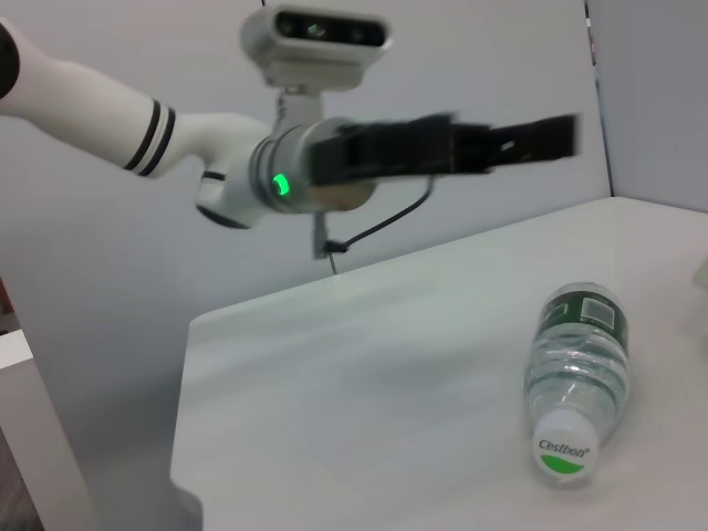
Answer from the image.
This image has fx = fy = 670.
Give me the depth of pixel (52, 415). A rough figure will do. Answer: Somewhere near 1.63 m.
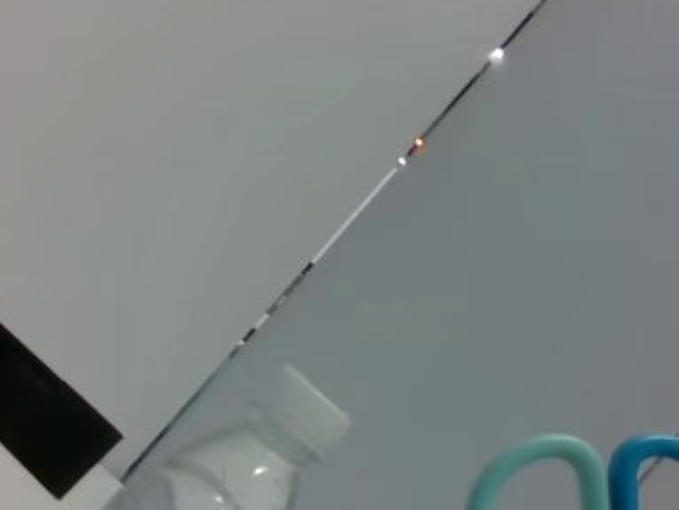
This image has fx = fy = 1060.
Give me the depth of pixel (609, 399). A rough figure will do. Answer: Somewhere near 0.63 m.
